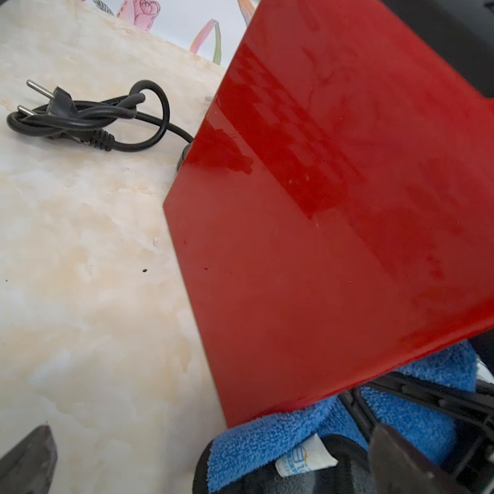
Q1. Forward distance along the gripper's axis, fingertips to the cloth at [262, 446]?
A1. 4 cm

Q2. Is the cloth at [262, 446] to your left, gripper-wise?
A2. no

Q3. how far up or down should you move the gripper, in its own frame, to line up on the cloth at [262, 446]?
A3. down: 5 cm

